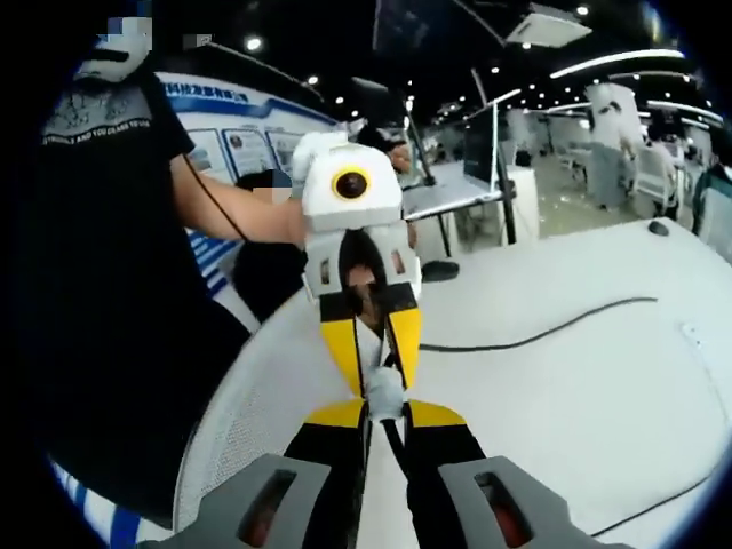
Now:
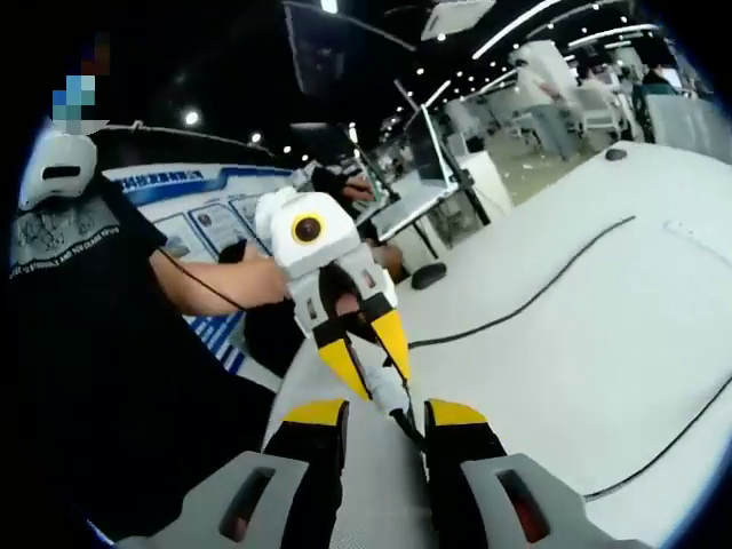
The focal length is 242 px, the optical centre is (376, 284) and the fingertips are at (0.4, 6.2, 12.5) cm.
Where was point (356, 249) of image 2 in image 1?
[393, 224]
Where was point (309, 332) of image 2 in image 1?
[315, 297]
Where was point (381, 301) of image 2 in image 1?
[406, 292]
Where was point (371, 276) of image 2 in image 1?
[401, 260]
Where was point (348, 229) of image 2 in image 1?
[395, 200]
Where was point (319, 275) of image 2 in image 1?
[344, 237]
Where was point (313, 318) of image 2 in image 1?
[324, 283]
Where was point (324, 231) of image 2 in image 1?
[368, 193]
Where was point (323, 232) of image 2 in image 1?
[366, 194]
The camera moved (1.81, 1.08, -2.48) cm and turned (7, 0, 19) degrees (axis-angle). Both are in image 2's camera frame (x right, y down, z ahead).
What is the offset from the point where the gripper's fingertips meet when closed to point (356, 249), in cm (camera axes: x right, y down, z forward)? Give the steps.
Same point in image 1: (393, 224)
Lens distortion: small
Without the rotation = (393, 224) rotated by (-7, 0, -19) degrees = (377, 252)
Parallax in x = 377 − 356 = 21 px
Pixels from centre = 377 − 376 = 1 px
Depth = (focal length × move right − pixels from centre × move ahead) / parallax = (242 × 1.81 − 1 × (-2.48)) / 21 = (438.02 − (-2.48)) / 21 = 440.5 / 21 = 21.0 cm
Right of the camera = (x − centre x) × depth / focal length = (356 − 376) × 21.0 / 242 = -1.7 cm
Down from the camera = (y − centre y) × depth / focal length = (249 − 284) × 21.0 / 242 = -3.0 cm
From the fingertips = (right, down, depth) − fingertips = (-1.7, -3.0, 21.0) − (0.4, 6.2, 12.5) = (-2.1, -9.2, 8.5) cm
If I closed now, would that point be between the fingertips? no
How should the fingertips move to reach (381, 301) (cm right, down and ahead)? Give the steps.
Same point in image 1: (406, 292)
Lens distortion: small
Without the rotation = (406, 292) rotated by (-7, 0, -19) degrees = (412, 311)
Parallax in x = 412 − 381 = 31 px
Pixels from centre = 412 − 376 = 36 px
Depth = (focal length × move right − pixels from centre × move ahead) / parallax = (242 × 1.81 − 36 × (-2.48)) / 31 = (438.02 − (-89.28)) / 31 = 527.3 / 31 = 17.0 cm
Right of the camera = (x − centre x) × depth / focal length = (381 − 376) × 17.0 / 242 = 0.4 cm
Down from the camera = (y − centre y) × depth / focal length = (301 − 284) × 17.0 / 242 = 1.2 cm
From the fingertips = (right, down, depth) − fingertips = (0.4, 1.2, 17.0) − (0.4, 6.2, 12.5) = (0.0, -5.0, 4.5) cm
If I closed now, would that point be between the fingertips? no
